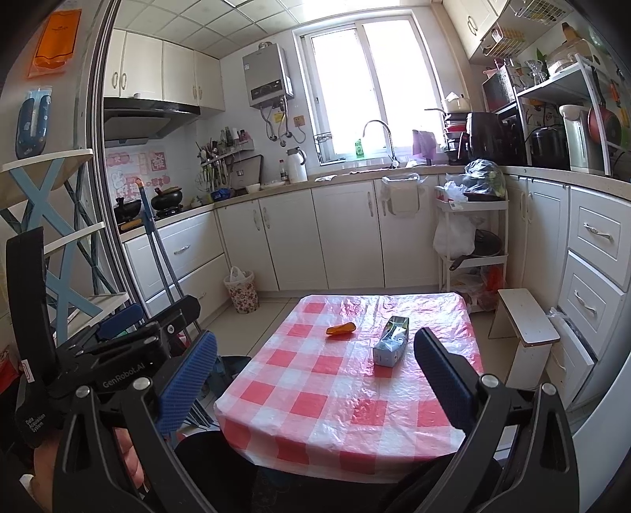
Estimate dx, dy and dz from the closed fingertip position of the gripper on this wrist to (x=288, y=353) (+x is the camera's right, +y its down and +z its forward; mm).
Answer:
(-64, 172, 406)

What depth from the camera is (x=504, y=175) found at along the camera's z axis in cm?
89.0

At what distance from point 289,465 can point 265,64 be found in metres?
2.30

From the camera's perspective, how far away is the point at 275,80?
4.891 ft

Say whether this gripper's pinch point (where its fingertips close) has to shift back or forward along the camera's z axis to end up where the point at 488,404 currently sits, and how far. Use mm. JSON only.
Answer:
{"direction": "back", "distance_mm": 75}

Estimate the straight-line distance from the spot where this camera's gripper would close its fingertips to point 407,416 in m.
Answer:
0.32

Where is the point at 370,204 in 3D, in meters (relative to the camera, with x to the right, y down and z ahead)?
(0.312, -0.335, 1.316)

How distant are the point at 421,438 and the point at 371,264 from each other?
122.6cm

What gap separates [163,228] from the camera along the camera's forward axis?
1187 mm

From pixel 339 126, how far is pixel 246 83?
0.89 meters

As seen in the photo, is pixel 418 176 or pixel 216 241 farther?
pixel 216 241

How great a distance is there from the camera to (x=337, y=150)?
1.83 metres

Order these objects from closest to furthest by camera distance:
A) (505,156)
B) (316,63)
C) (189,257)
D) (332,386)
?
(332,386), (505,156), (189,257), (316,63)

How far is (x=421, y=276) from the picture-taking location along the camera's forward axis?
1354mm

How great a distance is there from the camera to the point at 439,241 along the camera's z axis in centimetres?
108.7

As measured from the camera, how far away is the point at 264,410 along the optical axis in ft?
1.23

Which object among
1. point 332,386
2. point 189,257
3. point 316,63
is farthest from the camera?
point 316,63

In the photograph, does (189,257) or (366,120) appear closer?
(189,257)

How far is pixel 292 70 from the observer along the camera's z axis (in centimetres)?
156.3

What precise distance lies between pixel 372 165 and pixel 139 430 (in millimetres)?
1931

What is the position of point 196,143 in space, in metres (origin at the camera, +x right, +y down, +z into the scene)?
(-1.108, -1.123, 1.871)

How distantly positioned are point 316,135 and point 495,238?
1.50 meters

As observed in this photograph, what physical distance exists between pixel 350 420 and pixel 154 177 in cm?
213.1

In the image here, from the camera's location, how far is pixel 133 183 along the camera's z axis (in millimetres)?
1413

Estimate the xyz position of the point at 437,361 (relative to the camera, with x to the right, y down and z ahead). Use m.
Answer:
(0.053, 0.042, 0.089)

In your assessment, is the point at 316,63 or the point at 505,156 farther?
the point at 316,63

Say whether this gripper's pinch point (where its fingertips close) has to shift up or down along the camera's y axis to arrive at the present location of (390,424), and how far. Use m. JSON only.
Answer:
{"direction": "down", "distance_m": 0.217}
